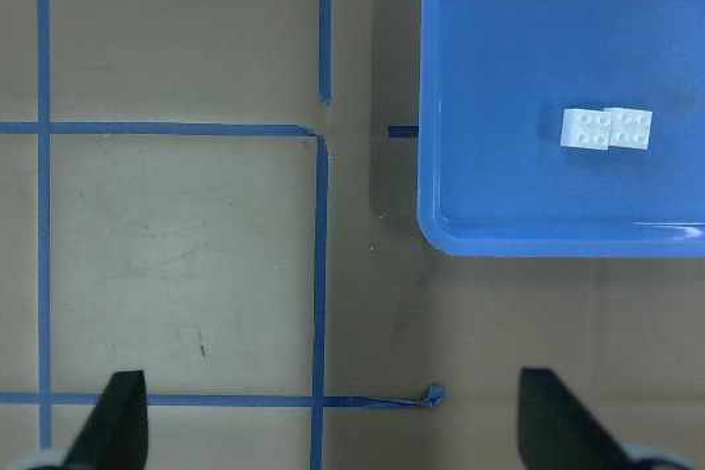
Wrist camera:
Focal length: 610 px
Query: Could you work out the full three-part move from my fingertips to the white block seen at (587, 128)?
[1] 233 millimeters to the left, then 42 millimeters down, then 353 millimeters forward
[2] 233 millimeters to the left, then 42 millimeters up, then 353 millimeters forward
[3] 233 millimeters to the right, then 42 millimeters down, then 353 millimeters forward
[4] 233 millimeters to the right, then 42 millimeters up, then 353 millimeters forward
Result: [4]
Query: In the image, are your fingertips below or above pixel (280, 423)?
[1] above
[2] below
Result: [1]
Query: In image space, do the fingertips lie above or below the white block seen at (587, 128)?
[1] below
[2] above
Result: [1]
